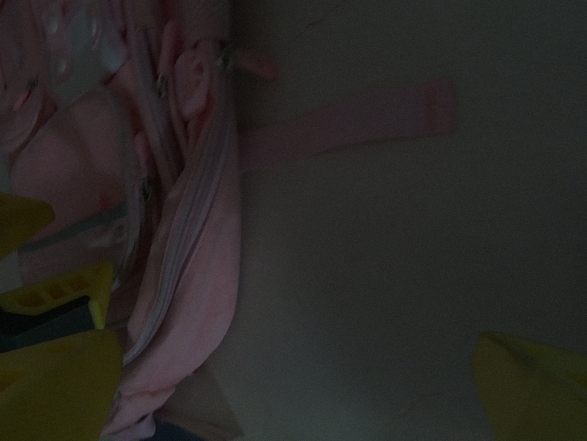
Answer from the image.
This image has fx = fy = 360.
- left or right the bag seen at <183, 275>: Left.
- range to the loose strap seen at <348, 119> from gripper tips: 141 mm.
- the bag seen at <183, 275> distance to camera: 203 mm.
